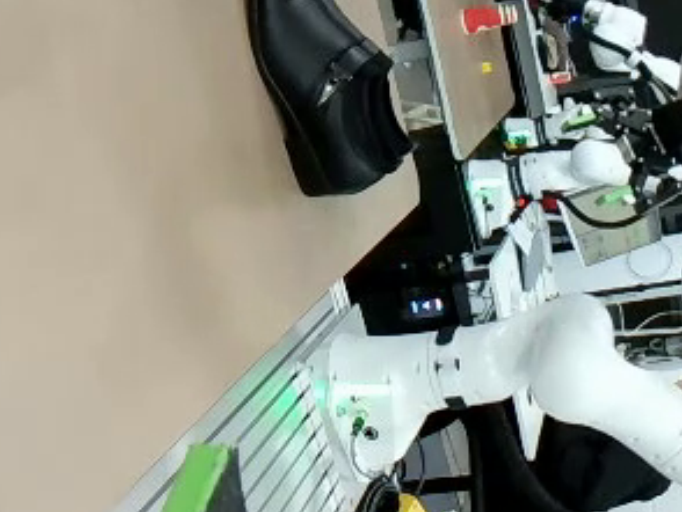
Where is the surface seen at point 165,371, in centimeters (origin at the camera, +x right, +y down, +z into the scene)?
(-12.7, 8.3, 59.5)

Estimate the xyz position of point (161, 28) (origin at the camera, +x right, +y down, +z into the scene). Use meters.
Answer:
(-0.147, -0.179, 0.650)

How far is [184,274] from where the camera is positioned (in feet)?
2.088

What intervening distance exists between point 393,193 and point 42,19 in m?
0.698

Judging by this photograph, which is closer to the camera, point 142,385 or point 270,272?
point 142,385

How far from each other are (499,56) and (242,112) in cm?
205.5

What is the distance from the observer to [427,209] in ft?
6.932

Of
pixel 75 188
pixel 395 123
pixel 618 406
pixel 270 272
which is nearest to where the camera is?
pixel 75 188

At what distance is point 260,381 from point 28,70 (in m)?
0.578

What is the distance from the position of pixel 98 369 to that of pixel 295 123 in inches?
14.92

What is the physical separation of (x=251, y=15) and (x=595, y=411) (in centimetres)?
62.2

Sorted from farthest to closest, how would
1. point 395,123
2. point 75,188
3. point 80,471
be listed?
point 395,123 > point 75,188 > point 80,471

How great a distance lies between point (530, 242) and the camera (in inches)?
101.30

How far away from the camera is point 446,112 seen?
6.704 ft

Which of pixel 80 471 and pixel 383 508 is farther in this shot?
pixel 383 508

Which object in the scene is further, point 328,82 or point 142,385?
point 328,82

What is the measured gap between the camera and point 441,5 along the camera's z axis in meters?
2.096

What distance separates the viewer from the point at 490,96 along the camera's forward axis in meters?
2.448

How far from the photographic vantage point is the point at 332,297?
1.243 m

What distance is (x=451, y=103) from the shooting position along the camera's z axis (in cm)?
205.7

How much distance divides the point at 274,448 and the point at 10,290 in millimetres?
599

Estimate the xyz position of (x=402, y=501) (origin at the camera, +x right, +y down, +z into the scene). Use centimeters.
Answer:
(8.5, 37.1, 123.3)

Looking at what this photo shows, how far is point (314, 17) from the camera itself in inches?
32.32
